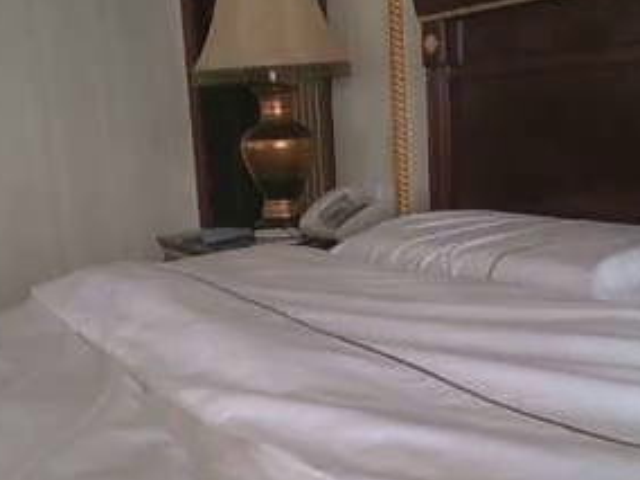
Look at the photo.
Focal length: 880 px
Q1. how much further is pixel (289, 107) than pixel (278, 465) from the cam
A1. Around 1.71 metres.

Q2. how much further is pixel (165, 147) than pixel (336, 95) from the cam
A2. Around 1.01 metres.

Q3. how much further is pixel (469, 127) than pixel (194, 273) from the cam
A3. Around 0.66 metres.

